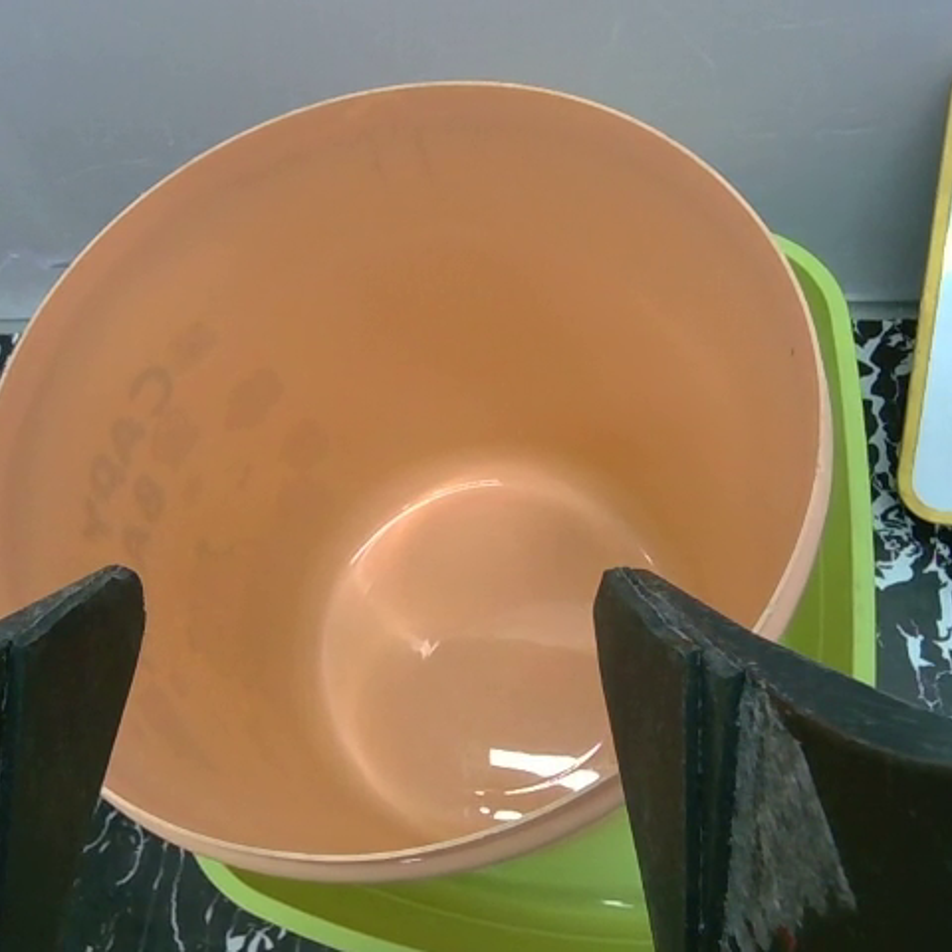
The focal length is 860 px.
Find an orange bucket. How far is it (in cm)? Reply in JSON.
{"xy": [405, 397], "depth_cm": 41.4}
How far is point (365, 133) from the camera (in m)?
0.289
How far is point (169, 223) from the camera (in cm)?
28.9
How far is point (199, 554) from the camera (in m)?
0.360
